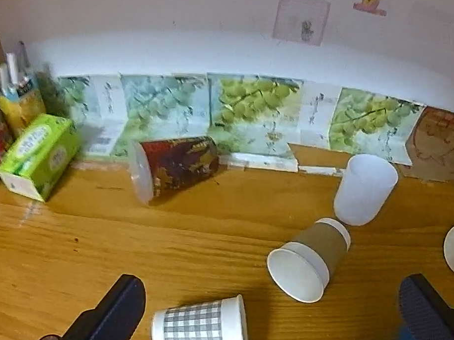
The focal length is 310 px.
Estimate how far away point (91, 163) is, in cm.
43.4
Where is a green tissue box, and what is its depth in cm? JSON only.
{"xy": [39, 155], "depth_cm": 35.0}
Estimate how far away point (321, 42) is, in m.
0.406
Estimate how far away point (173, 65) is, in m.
0.434
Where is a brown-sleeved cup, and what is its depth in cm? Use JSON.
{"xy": [308, 259], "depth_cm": 29.7}
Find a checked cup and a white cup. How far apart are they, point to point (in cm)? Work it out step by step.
Checked cup: at (199, 335), depth ≈ 24.1 cm
White cup: at (363, 189), depth ≈ 35.8 cm
Offset in the image plane ≈ 21.7 cm
Depth offset = 35.8 - 24.1 = 11.7 cm
Straight-line distance = √(offset in the image plane² + depth offset²) = √(21.7² + 11.7²) = 24.7 cm
